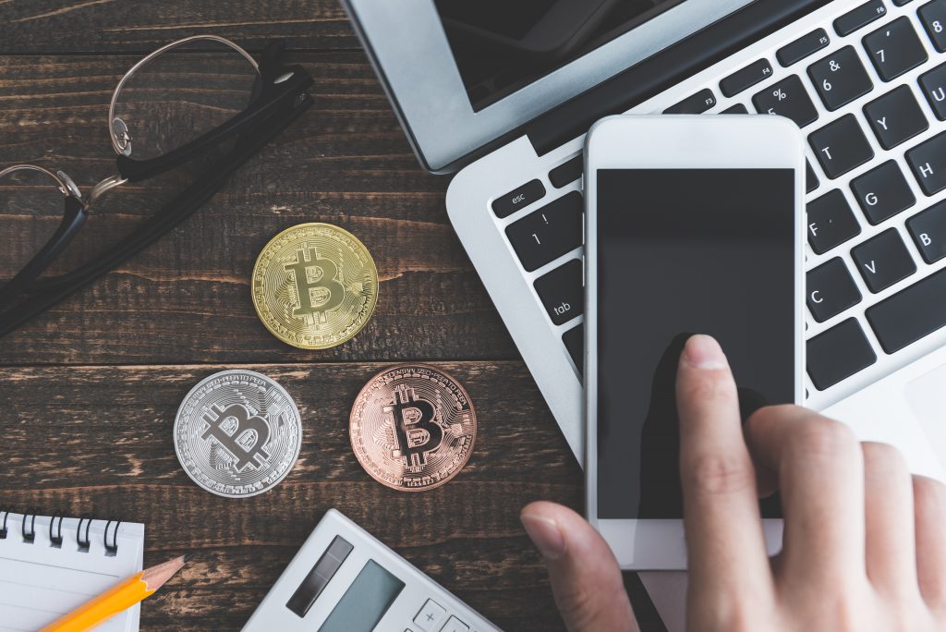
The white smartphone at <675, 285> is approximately 6.5 cm in width.
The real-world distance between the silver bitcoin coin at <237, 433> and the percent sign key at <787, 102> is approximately 20.1 cm.
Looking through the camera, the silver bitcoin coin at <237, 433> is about 31.8 cm away.
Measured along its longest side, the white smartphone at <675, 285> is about 13.9 cm.
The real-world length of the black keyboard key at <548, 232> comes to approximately 2.5 cm.
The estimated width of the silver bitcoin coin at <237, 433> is 4.1 cm.
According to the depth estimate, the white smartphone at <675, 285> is 30.0 cm from the camera.
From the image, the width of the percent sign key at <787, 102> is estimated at 1.3 cm.
